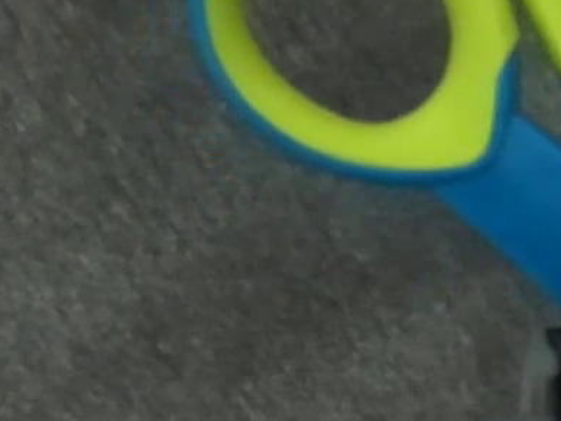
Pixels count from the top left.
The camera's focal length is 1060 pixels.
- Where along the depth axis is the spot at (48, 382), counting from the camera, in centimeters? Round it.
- 23 cm
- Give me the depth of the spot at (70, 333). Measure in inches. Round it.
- 9 in
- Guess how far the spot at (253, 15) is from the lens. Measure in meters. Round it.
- 0.22 m
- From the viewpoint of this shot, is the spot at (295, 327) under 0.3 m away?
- yes
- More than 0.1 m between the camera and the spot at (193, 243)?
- yes
